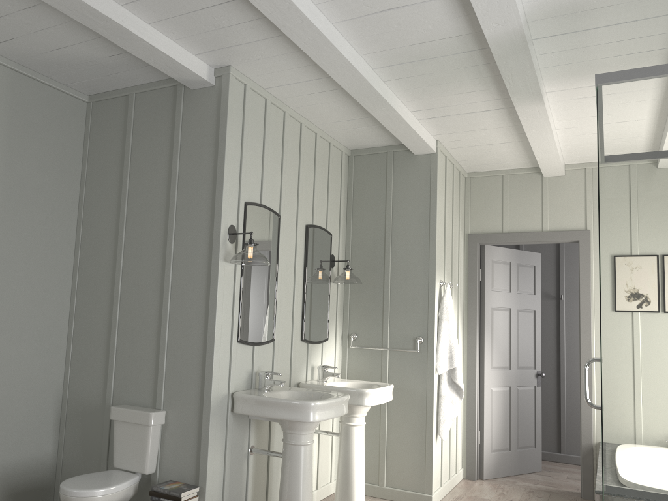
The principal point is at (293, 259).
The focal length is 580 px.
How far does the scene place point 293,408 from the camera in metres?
3.09

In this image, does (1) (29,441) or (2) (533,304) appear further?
(2) (533,304)

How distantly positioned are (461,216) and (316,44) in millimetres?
2883

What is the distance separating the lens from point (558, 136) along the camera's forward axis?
170 inches

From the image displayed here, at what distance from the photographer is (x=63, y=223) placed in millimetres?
3734

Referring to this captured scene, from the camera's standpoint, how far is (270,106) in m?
3.74

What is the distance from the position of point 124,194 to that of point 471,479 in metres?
3.81

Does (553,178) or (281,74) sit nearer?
(281,74)

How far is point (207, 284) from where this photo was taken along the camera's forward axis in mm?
3265

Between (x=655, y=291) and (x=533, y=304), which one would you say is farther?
(x=533, y=304)

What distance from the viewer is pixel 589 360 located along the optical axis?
2564 mm

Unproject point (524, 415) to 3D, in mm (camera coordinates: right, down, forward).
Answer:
(2168, 1472, 5427)

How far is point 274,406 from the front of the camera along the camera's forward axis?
10.3 ft

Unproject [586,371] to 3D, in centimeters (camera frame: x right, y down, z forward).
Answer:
(130, 50, 256)

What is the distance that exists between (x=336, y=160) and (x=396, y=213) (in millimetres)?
649

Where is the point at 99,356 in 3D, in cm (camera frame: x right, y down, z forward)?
(-121, 61, 360)

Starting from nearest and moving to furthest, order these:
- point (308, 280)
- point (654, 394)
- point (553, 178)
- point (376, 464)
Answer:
point (654, 394)
point (308, 280)
point (376, 464)
point (553, 178)

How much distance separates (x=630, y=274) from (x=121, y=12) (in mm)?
2502

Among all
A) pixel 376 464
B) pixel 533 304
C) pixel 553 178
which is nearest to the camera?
pixel 376 464

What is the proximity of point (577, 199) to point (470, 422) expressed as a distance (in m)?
2.16

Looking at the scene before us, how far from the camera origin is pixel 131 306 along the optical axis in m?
3.52

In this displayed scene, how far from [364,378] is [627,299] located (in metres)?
2.64

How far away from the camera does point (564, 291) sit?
6091 millimetres
